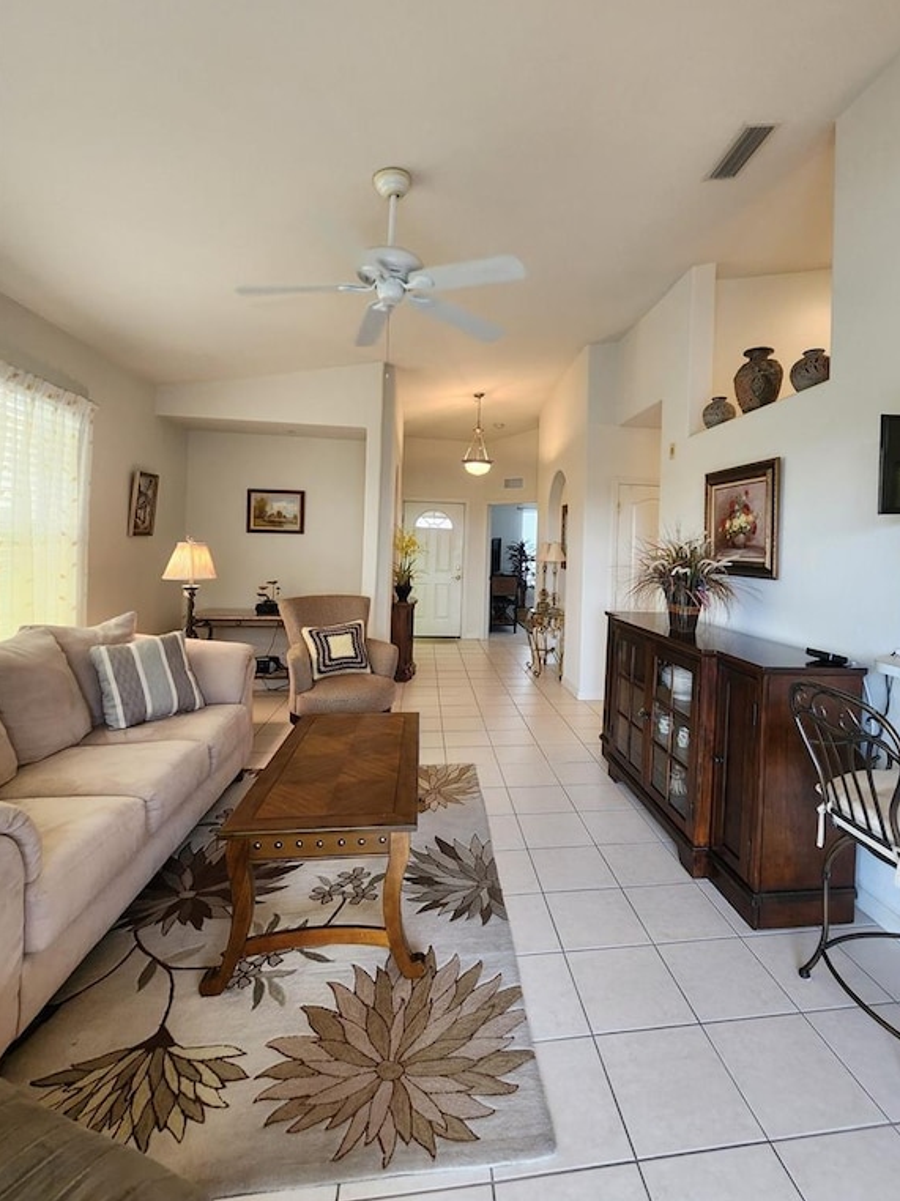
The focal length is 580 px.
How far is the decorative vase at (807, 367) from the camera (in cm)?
287.5
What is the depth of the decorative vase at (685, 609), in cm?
310.4
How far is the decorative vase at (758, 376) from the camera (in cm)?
331.4
